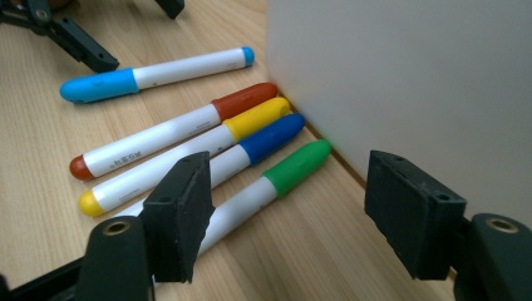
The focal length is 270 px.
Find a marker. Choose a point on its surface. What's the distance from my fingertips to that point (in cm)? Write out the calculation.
Where the fingertips would meet: pixel (287, 166), depth ≈ 11.2 cm
Marker: pixel (122, 152), depth ≈ 15.7 cm
Forward = object depth - fingertip depth = 15.7 - 11.2 = 4.5 cm
Right of the fingertips ≈ -9.2 cm
Down from the fingertips ≈ -0.6 cm
Distance = √(forward² + right² + down²) = √(4.5² + (-9.2)² + (-0.6)²) = 10.3 cm
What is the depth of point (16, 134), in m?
0.17
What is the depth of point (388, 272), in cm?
14.5
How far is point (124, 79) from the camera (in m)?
0.18
